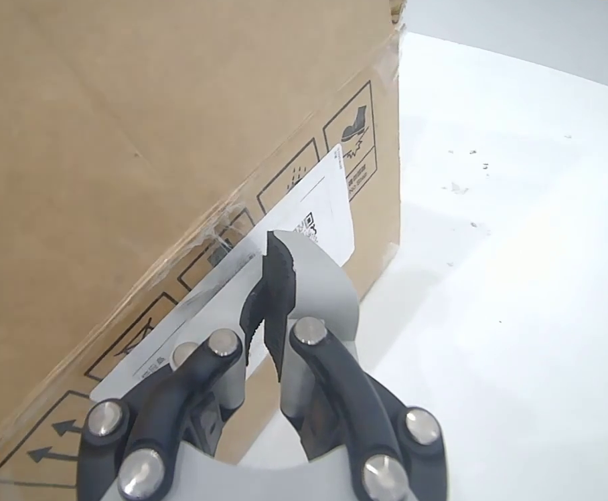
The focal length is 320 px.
camera-to-surface at [192, 382] distance: 6.9 cm
the surface at [322, 324] range from camera: 8.3 cm
the surface at [568, 481] camera distance: 16.1 cm
distant one of the surface at [401, 471], the surface at [383, 323]: the surface at [383, 323]
the surface at [422, 336] camera range: 22.1 cm
